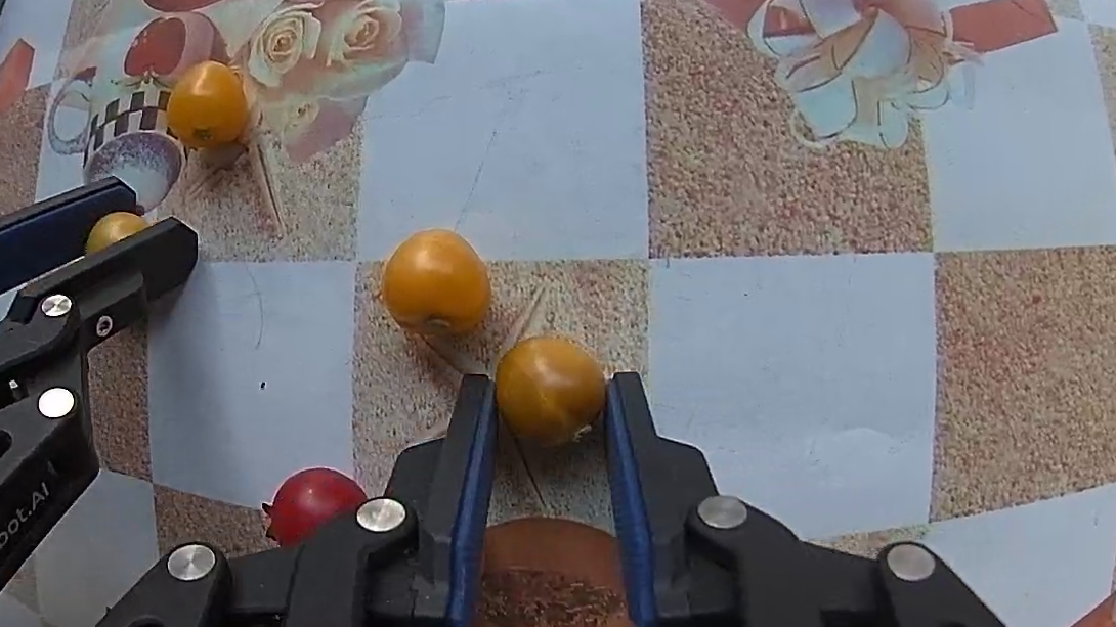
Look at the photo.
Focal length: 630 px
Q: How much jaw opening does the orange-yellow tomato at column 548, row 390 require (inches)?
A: 0.8 inches or so.
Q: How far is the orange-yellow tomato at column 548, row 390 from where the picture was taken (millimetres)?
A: The orange-yellow tomato at column 548, row 390 sits about 114 millimetres away.
